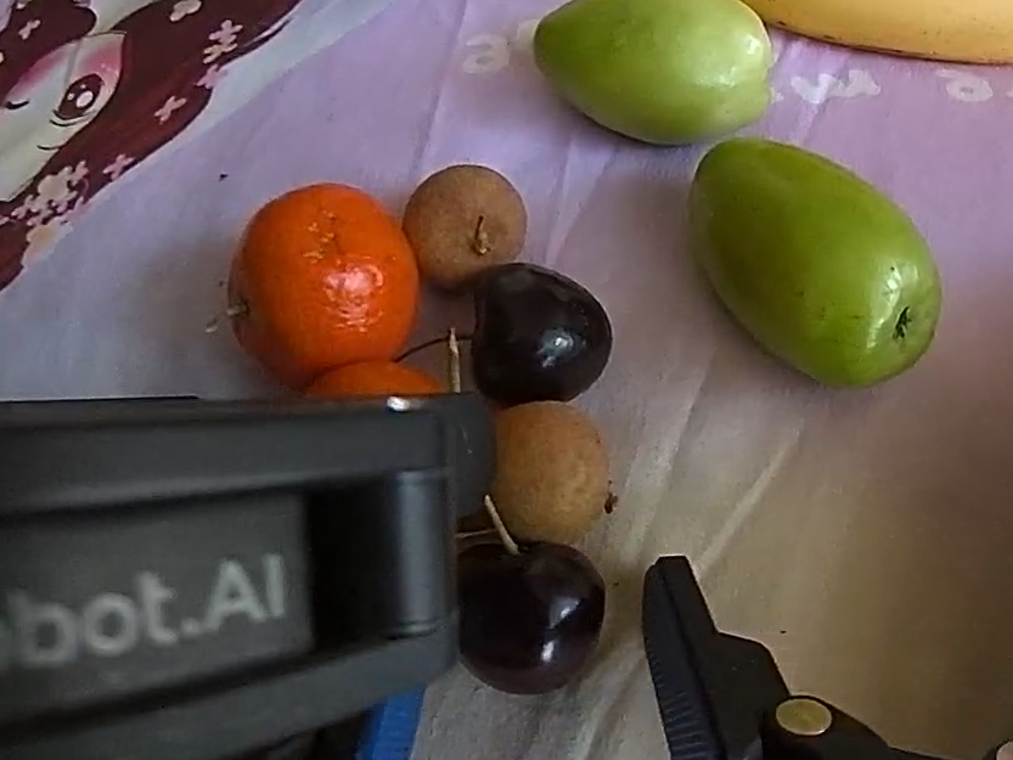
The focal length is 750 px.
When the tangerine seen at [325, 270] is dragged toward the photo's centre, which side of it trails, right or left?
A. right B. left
B
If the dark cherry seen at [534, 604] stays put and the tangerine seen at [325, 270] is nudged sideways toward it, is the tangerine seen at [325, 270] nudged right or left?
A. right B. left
A
